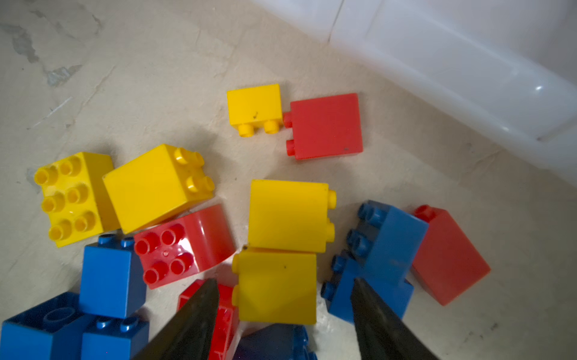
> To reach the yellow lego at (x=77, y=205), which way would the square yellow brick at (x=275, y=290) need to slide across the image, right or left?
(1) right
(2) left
(2) left
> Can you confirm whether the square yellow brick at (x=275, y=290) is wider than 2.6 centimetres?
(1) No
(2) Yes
(2) Yes
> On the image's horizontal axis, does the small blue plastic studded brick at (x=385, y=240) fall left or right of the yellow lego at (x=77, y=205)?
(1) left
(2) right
(2) right
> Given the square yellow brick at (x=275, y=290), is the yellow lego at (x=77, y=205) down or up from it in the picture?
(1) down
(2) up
(2) up
